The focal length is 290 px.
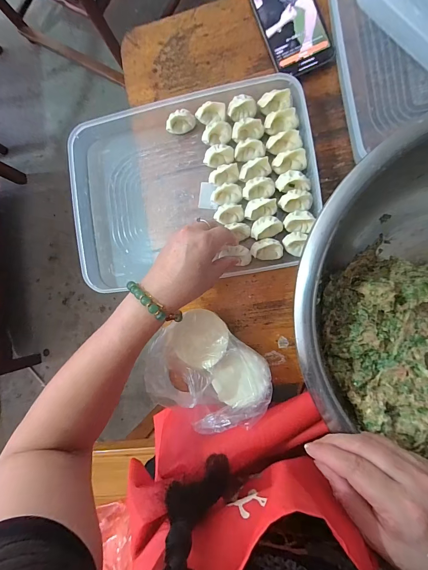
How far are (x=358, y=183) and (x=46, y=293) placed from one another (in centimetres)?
107.7

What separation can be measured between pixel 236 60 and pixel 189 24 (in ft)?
0.32

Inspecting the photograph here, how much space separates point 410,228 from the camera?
0.37 m

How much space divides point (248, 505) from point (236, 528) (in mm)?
26

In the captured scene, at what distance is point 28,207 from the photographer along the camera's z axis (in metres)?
1.06

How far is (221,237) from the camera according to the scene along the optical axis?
0.32m

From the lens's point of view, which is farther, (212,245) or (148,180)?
(148,180)

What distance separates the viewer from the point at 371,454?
22.8cm

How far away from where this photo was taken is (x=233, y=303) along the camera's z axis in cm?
41.7

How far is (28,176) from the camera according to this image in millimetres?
1068

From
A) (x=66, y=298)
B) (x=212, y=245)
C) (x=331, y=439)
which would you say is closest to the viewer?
(x=331, y=439)

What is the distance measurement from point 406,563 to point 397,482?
5.3cm

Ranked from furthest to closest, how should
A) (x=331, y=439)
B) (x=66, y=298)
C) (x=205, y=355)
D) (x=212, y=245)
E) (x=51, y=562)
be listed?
(x=66, y=298) → (x=205, y=355) → (x=212, y=245) → (x=331, y=439) → (x=51, y=562)

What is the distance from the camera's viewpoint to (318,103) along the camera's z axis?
1.332ft

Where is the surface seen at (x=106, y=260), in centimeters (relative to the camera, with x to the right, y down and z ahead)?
(-16.7, -3.8, 44.9)

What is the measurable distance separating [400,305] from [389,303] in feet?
0.07

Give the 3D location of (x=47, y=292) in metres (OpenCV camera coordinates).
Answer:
(-0.601, 0.028, 1.037)

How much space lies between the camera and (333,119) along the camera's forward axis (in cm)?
40.0

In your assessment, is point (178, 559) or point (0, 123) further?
point (0, 123)

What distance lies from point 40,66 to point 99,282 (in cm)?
116.0

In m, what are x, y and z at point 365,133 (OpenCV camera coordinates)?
(0.206, -0.208, 0.393)

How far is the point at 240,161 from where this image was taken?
407 mm
